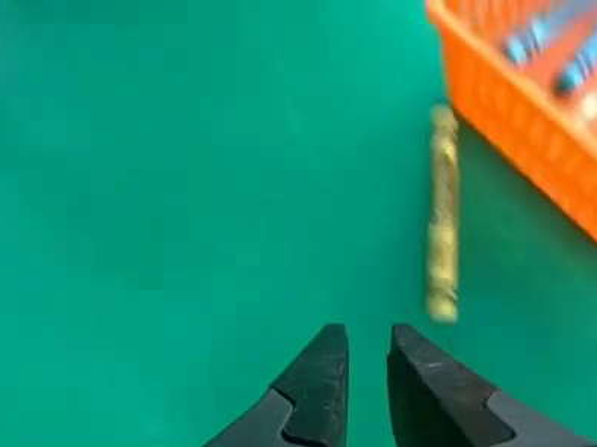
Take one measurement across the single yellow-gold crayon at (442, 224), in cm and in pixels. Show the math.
Real span: about 8.7 cm
Endpoints: (441, 322), (445, 101)
Apparent span = sqrt((445 - 441)^2 + (322 - 101)^2) = 221 px
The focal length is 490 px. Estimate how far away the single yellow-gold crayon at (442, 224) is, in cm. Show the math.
Distance = focal length * real span / apparent span = 490 * 8.7 / 221 = 19.3 cm
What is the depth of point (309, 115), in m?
0.20
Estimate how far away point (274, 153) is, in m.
0.20
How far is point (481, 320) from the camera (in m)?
0.17
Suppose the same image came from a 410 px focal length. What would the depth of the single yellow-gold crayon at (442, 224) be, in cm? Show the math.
Distance = focal length * real span / apparent span = 410 * 8.7 / 221 = 16.1 cm
